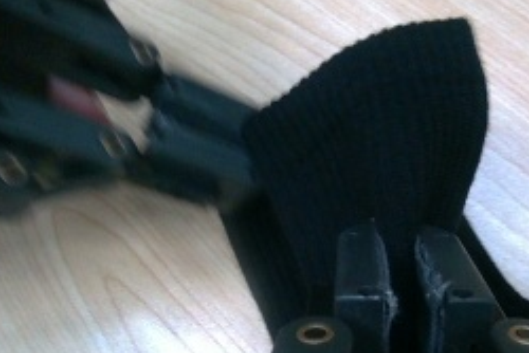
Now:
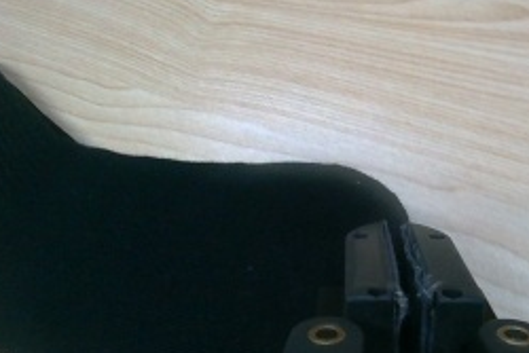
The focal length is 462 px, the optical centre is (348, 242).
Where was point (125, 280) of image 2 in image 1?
out of view
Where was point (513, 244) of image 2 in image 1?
out of view
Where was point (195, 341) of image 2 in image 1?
out of view
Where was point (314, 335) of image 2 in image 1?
on the gripper
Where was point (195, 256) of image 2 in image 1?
out of view
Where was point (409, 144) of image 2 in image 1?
out of view
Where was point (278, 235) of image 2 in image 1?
out of view
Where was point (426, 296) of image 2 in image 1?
on the gripper
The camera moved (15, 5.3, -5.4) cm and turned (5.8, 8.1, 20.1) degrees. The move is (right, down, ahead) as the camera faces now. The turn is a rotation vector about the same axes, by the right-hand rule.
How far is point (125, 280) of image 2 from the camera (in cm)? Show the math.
Match in image 1: out of view, so can't triangulate
Estimated depth: about 16.5 cm
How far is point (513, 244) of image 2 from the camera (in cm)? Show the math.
Match in image 1: out of view, so can't triangulate
Estimated depth: about 15.9 cm
